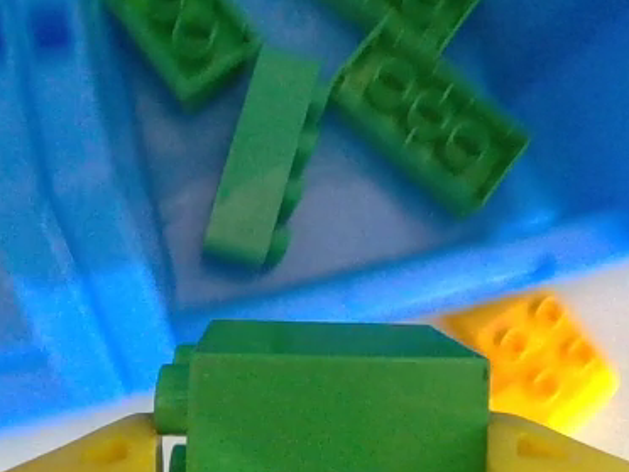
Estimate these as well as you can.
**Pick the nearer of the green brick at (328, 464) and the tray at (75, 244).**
The green brick.

